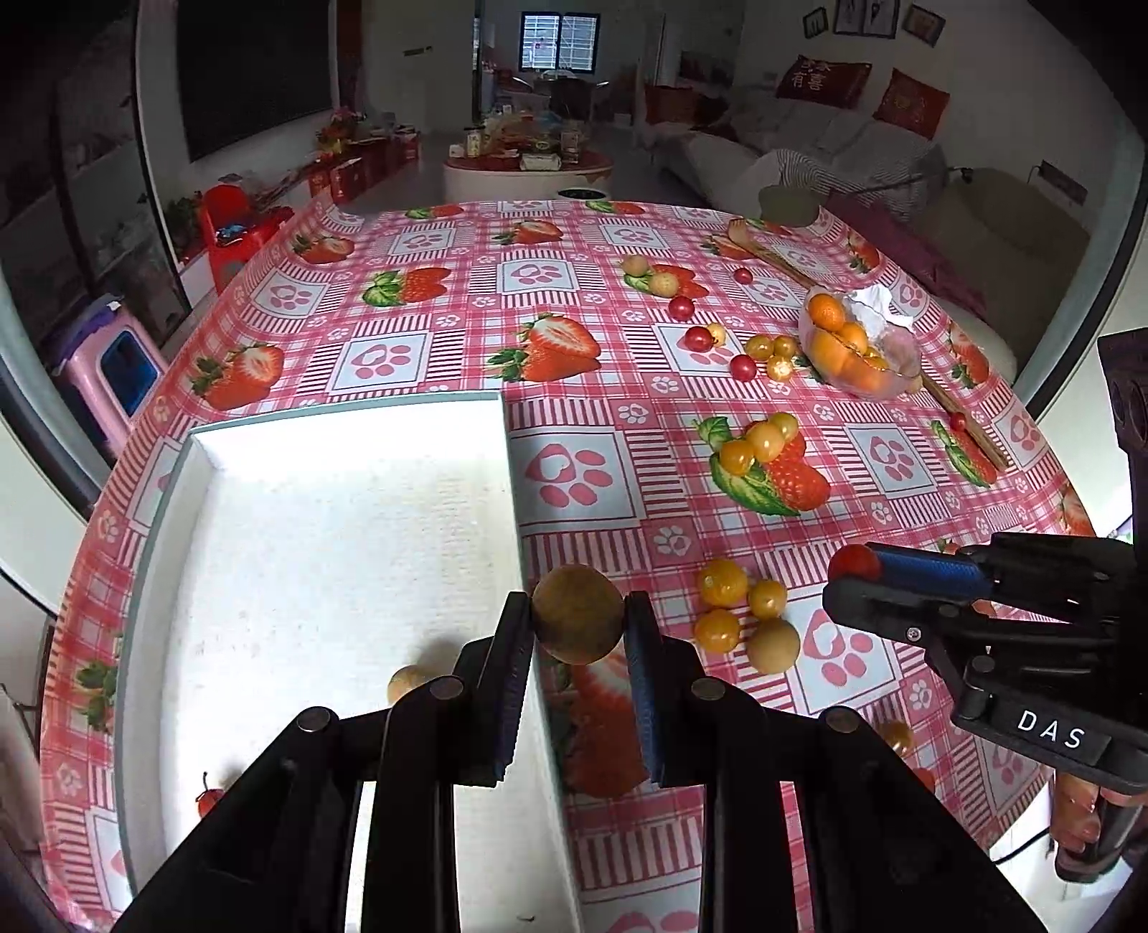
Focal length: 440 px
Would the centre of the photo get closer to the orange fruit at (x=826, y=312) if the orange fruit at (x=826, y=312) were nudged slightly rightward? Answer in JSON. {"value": "no"}
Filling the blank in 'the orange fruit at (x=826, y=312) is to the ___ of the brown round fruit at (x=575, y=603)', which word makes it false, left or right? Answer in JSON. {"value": "left"}
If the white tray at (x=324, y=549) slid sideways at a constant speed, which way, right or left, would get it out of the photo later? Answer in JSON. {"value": "right"}
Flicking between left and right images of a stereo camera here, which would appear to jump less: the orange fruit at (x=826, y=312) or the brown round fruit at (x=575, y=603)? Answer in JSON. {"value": "the orange fruit"}
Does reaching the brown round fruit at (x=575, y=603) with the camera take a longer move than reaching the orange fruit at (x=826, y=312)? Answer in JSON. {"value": "no"}
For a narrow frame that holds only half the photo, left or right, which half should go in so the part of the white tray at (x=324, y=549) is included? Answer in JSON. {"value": "left"}
